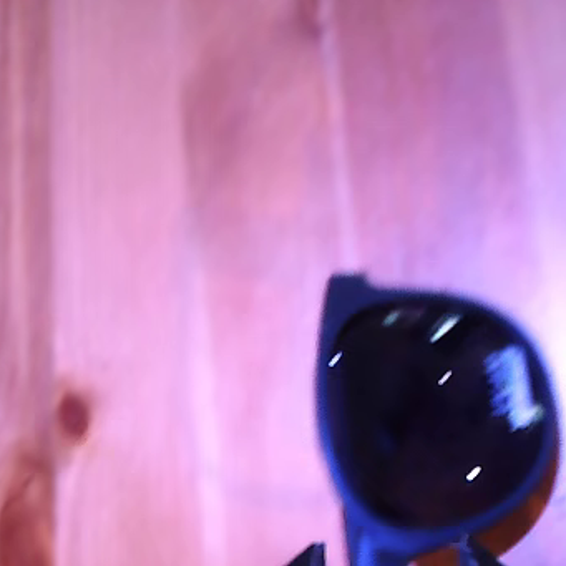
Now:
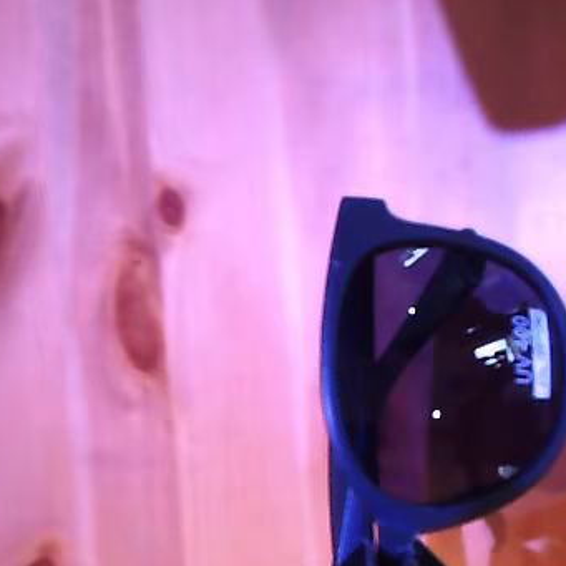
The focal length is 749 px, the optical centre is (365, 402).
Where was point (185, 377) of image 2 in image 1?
out of view
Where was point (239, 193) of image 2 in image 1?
[154, 397]
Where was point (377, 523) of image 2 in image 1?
moved
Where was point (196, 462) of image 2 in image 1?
out of view
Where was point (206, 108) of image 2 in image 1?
[120, 305]
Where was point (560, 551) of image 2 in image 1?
out of view
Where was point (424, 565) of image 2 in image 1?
on the gripper
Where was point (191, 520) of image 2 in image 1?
out of view
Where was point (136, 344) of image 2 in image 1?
out of view
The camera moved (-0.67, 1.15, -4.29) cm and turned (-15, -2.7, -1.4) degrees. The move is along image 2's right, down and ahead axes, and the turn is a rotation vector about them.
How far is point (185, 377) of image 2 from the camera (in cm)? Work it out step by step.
In image 1: out of view, so can't triangulate
Depth by eye ≈ 25.3 cm
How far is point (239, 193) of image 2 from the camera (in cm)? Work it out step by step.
In image 1: (154, 397)
Lens distortion: small
Without the rotation = (154, 397) rotated by (15, 2.7, 1.4) degrees = (187, 192)
Shift in x = 187 - 239 = -52 px
Pixels from centre = 187 - 365 = -178 px
Depth = (focal length * move right - pixels from centre * move ahead) / shift = (749 * (-0.67) - (-178) * (-4.29)) / (-52) = (-501.83 - 763.62) / (-52) = -1265.45 / (-52) = 24.3 cm
